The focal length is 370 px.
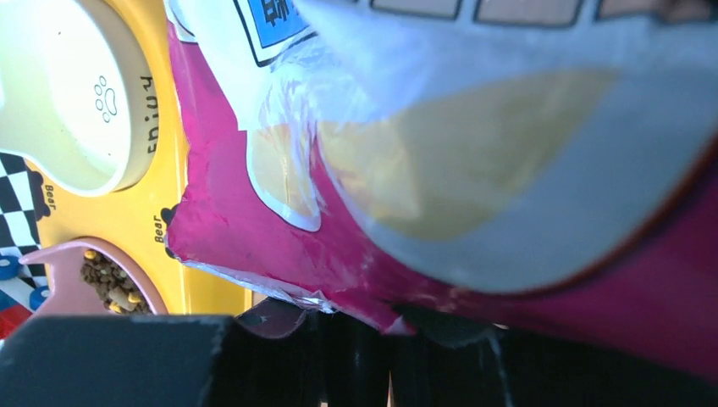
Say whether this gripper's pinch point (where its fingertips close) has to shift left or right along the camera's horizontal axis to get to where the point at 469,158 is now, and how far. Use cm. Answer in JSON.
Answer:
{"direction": "right", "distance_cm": 2.0}

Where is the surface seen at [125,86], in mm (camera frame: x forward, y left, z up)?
(203, 135, 68)

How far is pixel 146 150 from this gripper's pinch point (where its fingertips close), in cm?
16.4

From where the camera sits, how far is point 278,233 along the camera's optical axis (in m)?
0.092

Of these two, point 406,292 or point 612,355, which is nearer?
point 612,355

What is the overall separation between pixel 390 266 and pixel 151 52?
21.0 centimetres

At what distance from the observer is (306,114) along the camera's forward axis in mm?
81

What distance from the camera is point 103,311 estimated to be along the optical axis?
34.0 centimetres

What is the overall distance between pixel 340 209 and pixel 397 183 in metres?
0.015

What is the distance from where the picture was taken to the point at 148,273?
26.7cm

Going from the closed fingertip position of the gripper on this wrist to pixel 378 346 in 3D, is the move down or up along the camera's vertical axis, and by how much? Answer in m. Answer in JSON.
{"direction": "down", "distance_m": 0.022}

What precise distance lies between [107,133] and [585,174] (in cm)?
29.9

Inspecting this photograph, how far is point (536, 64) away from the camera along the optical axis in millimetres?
60

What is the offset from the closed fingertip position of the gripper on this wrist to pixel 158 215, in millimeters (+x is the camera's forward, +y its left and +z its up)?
(96, 138, 12)

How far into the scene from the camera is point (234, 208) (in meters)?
0.100

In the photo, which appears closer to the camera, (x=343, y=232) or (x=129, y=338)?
(x=129, y=338)

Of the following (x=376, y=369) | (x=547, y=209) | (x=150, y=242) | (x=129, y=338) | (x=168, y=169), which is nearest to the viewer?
(x=129, y=338)

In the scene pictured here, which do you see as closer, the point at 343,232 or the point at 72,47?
the point at 343,232

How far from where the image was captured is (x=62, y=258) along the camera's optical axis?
0.296 metres

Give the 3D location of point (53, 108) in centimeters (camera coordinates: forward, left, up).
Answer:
(26.8, 23.1, 7.3)

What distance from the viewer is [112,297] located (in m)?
0.303

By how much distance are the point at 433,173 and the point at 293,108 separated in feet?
0.119

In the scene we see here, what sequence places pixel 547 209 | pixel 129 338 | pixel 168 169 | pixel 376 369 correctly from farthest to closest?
pixel 168 169
pixel 376 369
pixel 547 209
pixel 129 338

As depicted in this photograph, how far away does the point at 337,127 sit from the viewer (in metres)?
0.075

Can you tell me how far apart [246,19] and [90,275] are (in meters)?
0.328

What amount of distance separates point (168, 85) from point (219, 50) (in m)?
0.149

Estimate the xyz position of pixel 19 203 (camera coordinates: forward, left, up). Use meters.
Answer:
(0.368, 0.352, 0.004)
